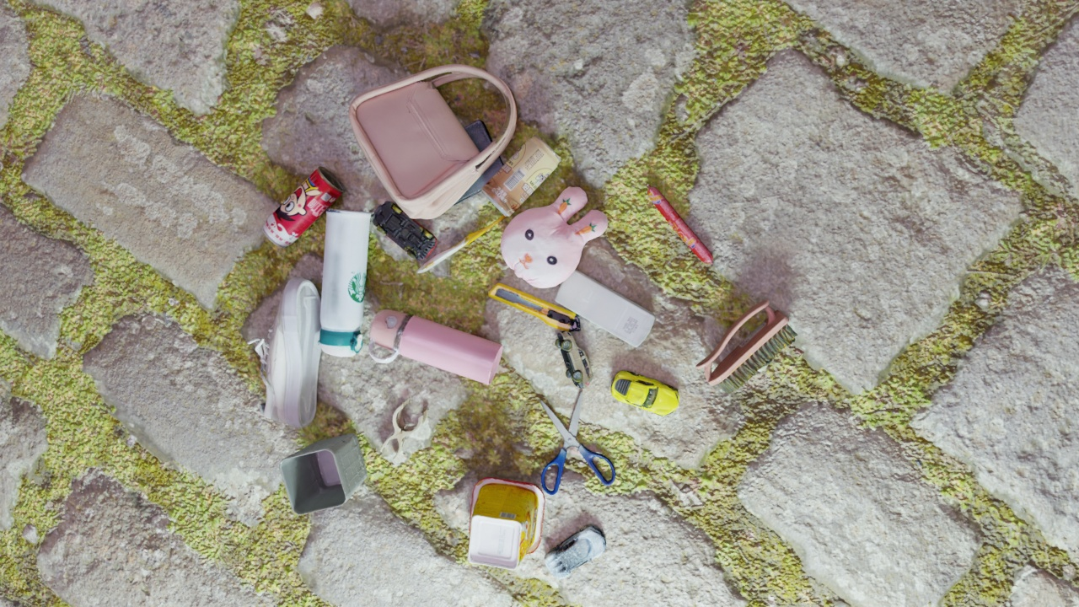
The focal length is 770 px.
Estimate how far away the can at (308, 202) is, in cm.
119.2
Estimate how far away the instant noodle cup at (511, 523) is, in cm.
116.9
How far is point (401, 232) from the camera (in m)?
1.169
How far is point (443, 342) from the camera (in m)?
1.143
